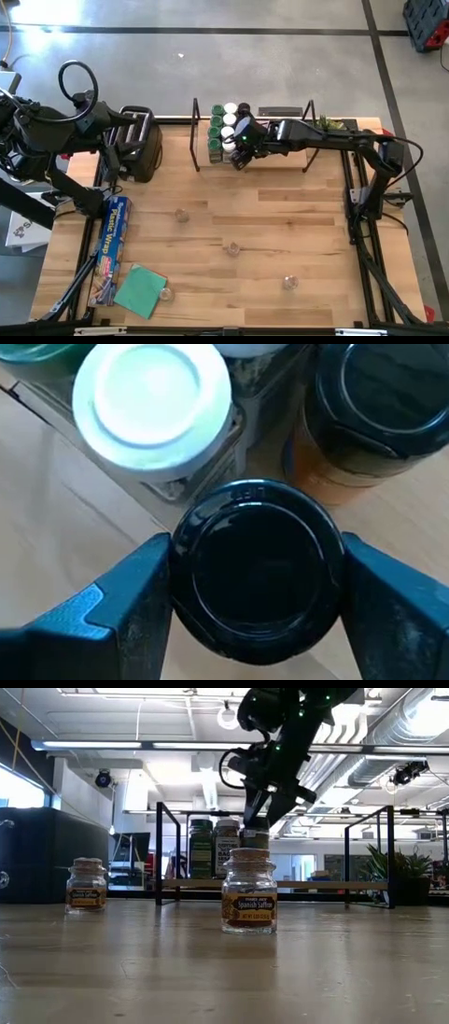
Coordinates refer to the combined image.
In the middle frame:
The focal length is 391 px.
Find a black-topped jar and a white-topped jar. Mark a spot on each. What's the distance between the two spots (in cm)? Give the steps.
Black-topped jar: pixel (259, 565), depth ~ 9.6 cm
White-topped jar: pixel (153, 386), depth ~ 10.8 cm
Gap in the image plane ~ 5.5 cm
Depth gap = 10.8 - 9.6 = 1.2 cm
Total distance = sqrt(gap in the image plane**2 + depth gap**2) = sqrt(5.5**2 + 1.2**2) = 5.6 cm
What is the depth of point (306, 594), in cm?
9.4
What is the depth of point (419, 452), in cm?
10.1
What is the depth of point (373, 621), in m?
0.079
